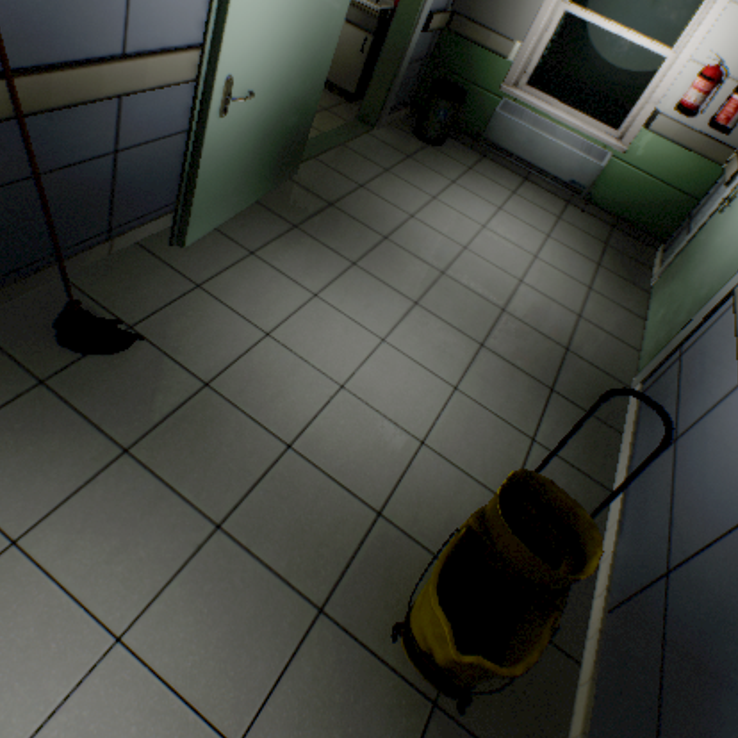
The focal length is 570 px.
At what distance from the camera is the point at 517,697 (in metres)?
2.36

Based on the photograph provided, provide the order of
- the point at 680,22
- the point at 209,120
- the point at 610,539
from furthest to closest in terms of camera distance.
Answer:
the point at 680,22
the point at 610,539
the point at 209,120

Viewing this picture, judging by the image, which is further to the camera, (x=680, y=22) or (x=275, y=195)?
(x=680, y=22)

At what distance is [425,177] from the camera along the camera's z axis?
5124 millimetres

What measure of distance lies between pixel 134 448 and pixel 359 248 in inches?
85.0

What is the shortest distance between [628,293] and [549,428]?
84.2 inches

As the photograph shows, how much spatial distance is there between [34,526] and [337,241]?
101 inches

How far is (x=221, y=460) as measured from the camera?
8.28 ft

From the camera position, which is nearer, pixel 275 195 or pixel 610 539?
pixel 610 539

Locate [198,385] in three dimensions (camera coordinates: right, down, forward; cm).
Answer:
(-82, 7, 273)

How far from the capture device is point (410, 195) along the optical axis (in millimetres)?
4784

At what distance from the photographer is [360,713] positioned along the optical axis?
6.95ft

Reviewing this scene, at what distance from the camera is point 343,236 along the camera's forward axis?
4.00m

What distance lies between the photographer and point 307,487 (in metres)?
2.59

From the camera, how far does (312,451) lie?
107 inches

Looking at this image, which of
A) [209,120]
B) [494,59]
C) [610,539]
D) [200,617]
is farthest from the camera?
[494,59]

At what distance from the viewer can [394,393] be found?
3.16 m

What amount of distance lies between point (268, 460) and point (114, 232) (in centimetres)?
156

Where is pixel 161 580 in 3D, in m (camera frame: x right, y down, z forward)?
(-0.75, 0.74, 2.14)

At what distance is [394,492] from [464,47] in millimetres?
4769

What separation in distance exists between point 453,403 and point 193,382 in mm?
1423

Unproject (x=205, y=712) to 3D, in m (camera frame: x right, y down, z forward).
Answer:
(-0.52, 1.06, 1.95)

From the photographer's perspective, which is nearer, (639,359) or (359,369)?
(359,369)
